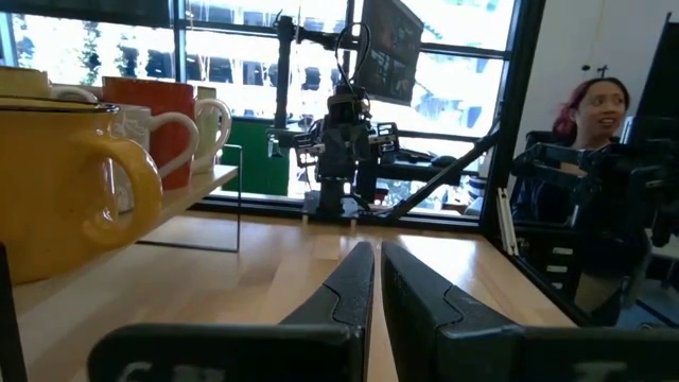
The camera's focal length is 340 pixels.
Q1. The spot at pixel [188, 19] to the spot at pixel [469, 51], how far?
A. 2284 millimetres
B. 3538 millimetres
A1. A.

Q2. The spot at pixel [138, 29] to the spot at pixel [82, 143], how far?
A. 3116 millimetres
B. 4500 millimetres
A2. A.

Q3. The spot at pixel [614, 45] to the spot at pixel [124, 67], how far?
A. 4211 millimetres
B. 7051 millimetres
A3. A.

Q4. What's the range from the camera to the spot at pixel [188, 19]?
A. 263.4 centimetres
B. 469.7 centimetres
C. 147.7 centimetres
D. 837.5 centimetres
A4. A.

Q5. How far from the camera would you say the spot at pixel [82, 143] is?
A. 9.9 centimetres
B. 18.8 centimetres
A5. B.

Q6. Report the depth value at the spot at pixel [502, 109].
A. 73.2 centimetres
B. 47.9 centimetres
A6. A.

